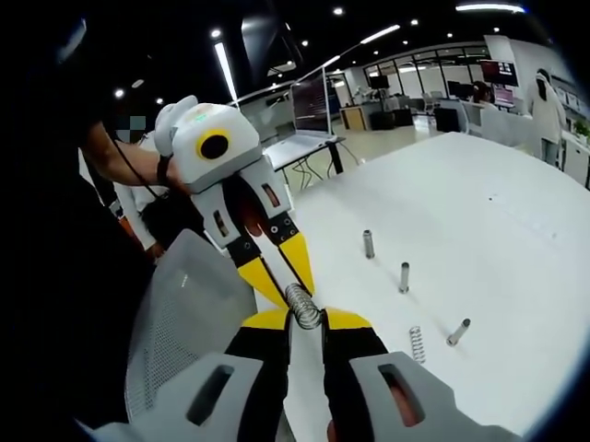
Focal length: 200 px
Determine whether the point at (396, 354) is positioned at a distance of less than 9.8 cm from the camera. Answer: Yes
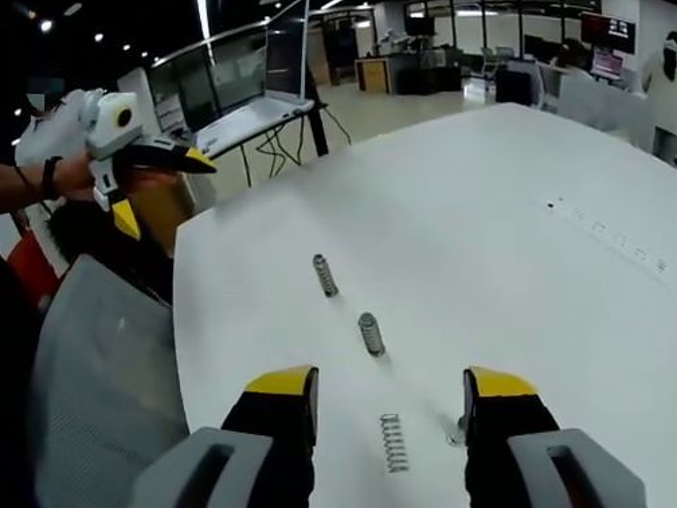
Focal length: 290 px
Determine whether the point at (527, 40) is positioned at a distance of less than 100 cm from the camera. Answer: No
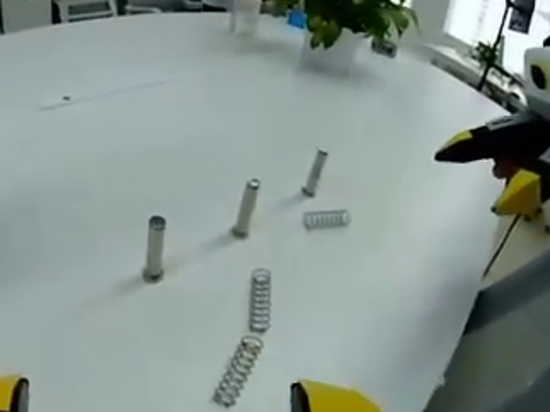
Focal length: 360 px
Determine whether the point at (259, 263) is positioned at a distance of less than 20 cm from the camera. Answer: No
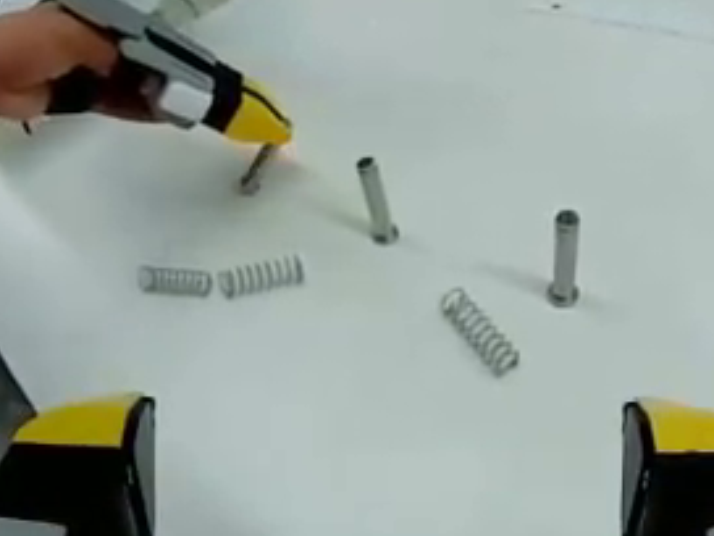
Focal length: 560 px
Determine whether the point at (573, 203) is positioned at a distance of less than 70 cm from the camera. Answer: Yes
